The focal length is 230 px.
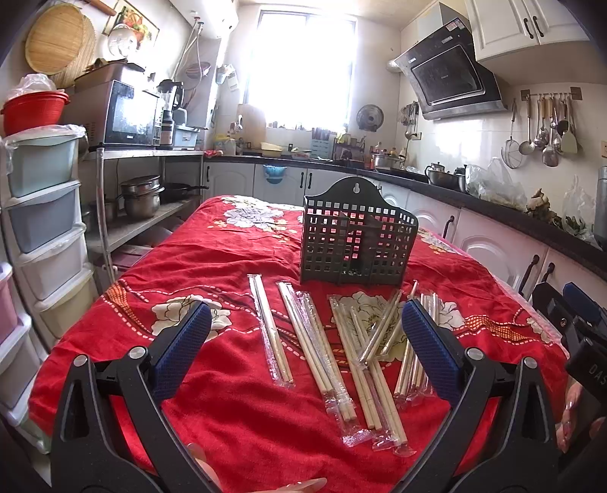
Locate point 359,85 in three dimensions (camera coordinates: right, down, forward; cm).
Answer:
(58.9, -163.8, 201.0)

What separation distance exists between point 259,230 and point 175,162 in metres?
1.529

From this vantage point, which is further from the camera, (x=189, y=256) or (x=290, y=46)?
(x=290, y=46)

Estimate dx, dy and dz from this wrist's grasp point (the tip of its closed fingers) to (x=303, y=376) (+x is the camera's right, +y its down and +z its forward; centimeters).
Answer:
(0.1, 8.5, 5.4)

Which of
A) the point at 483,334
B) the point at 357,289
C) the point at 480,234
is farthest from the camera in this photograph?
the point at 480,234

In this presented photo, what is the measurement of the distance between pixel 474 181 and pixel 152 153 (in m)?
1.331

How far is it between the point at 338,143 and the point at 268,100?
0.861m

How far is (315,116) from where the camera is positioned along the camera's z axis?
2159 millimetres

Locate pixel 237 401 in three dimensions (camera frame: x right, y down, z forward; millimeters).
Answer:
(-50, 120, 142)

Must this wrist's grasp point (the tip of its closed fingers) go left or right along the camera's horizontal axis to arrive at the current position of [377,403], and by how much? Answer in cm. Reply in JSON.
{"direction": "right", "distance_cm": 6.3}

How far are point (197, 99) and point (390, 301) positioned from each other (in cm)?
218.0

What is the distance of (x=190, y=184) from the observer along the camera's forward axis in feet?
5.478

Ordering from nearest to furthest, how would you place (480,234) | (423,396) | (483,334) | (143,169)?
(423,396) < (483,334) < (480,234) < (143,169)

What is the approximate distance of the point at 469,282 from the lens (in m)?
0.384

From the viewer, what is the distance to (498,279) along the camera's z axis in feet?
1.412

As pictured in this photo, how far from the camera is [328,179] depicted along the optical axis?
178.7cm

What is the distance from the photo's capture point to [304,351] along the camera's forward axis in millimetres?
212

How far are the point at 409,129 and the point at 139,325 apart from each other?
2.398m

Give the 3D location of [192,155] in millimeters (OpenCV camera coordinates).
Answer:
(-805, -630, 1491)

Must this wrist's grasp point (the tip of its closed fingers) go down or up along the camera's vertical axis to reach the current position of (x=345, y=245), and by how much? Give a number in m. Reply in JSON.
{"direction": "up", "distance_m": 0.029}

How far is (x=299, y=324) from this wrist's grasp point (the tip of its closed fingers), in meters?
0.136

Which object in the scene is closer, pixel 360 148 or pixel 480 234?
pixel 480 234

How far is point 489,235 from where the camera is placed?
21.20 inches

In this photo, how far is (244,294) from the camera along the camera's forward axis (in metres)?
0.296

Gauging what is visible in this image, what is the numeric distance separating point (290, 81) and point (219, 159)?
3.985 feet

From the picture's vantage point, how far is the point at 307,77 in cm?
202.6

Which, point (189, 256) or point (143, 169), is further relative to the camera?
point (143, 169)
